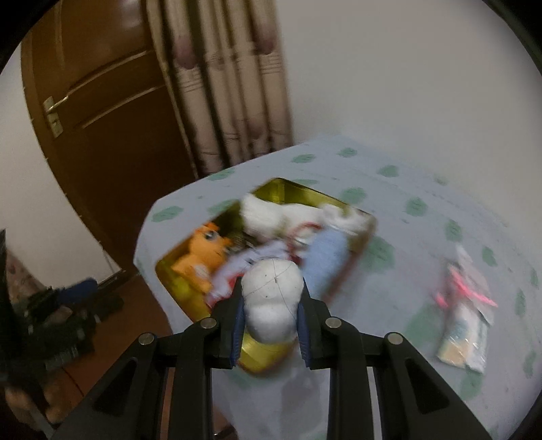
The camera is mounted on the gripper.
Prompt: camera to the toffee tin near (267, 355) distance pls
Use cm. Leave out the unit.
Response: 19.8

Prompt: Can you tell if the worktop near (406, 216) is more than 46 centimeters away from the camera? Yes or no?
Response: No

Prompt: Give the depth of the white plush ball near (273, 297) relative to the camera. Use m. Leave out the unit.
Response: 0.096

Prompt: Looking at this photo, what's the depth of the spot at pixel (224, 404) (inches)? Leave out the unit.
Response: 6.4

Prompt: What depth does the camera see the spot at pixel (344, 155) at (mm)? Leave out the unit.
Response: 532

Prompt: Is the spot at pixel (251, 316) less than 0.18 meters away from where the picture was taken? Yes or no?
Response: Yes

